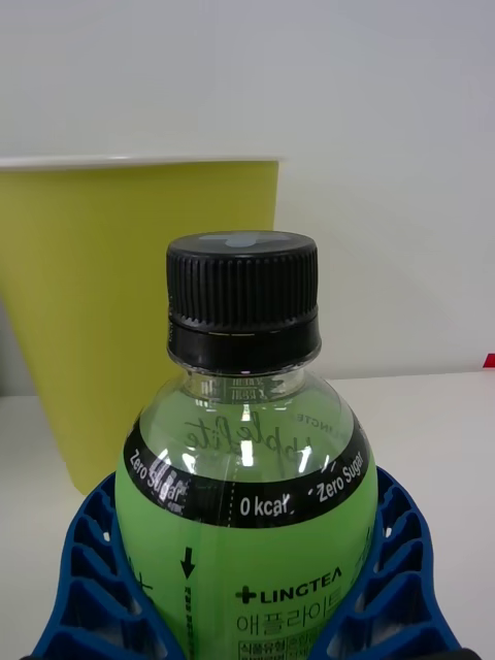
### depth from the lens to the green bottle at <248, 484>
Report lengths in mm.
About 86mm.

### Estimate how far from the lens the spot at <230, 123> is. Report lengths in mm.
Maybe 351mm.

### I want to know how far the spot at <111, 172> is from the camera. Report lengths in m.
About 0.182m from the camera.

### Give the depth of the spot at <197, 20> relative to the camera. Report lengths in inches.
Looks like 12.5in.

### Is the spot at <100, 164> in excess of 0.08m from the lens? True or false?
True

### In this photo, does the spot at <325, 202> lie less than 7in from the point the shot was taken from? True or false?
False

